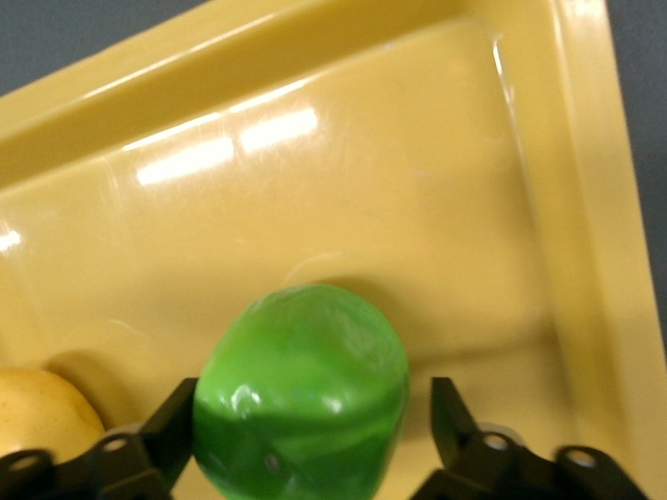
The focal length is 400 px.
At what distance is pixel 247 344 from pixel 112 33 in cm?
14.3

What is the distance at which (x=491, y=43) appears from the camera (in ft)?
0.454

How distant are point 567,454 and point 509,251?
7.3 centimetres

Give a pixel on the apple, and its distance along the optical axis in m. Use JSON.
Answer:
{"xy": [302, 401], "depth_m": 0.117}

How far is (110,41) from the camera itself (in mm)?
168

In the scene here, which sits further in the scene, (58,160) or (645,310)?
(58,160)

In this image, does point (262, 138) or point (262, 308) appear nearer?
point (262, 308)

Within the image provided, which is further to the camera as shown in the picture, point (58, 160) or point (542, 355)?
point (58, 160)

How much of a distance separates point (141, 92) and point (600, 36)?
0.151m

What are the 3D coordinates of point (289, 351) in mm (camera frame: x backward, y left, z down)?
(-123, 14, 30)

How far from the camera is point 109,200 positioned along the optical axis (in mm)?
181

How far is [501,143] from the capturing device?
0.472 ft

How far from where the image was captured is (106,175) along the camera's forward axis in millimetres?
176

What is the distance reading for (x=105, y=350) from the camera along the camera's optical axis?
0.200m

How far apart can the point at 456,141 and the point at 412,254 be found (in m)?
0.045

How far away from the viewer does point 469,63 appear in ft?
0.462

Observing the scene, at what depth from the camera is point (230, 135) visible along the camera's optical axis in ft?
0.537

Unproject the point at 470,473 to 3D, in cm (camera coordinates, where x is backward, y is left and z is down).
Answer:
(-9.2, -3.1, 5.1)

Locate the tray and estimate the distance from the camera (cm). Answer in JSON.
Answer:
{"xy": [313, 208], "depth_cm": 16.0}
